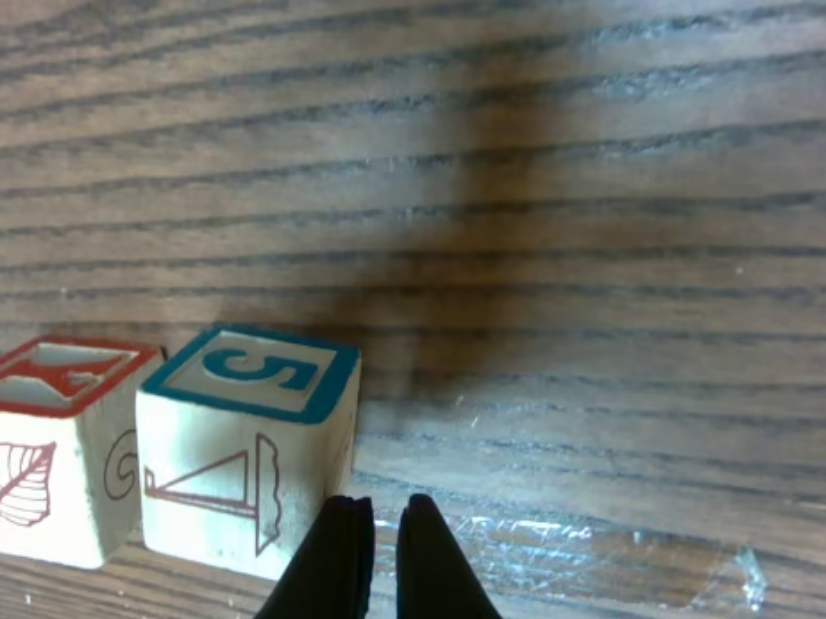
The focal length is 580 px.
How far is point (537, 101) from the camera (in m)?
0.09
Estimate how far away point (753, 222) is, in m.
0.09
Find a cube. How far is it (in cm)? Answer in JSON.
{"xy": [31, 421], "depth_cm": 9.2}
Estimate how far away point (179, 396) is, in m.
0.09
